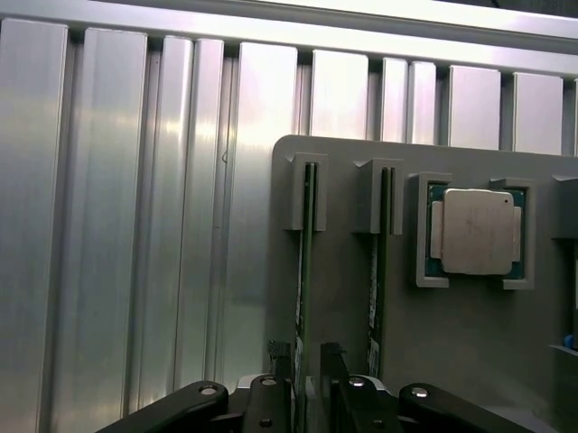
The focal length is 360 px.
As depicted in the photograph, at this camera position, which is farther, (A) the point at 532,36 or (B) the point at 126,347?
(A) the point at 532,36

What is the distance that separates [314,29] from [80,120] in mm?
134

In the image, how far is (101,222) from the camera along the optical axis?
0.18m

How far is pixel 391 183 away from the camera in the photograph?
16.5 cm

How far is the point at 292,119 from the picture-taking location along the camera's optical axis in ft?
0.63

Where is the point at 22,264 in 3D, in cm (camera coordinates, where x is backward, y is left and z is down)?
(-17.6, 13.3, 2.2)

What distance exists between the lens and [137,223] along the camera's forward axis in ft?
0.60

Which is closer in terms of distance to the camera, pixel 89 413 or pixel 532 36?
pixel 89 413

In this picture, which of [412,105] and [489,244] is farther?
[412,105]

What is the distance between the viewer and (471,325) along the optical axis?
7.48 inches

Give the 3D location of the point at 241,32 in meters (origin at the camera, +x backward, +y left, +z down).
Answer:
(-0.191, 0.025, -0.102)

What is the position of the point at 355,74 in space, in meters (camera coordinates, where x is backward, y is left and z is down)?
(-0.197, -0.037, -0.081)

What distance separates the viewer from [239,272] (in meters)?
0.18

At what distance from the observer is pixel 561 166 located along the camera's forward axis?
200 millimetres

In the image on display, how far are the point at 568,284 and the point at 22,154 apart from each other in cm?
30.0

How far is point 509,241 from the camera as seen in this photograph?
0.18 meters

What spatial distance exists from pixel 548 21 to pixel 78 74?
270 millimetres

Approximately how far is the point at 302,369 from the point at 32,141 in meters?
0.17

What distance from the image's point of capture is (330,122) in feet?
0.64

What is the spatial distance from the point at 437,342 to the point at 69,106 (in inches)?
9.03

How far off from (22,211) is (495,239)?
0.24 metres
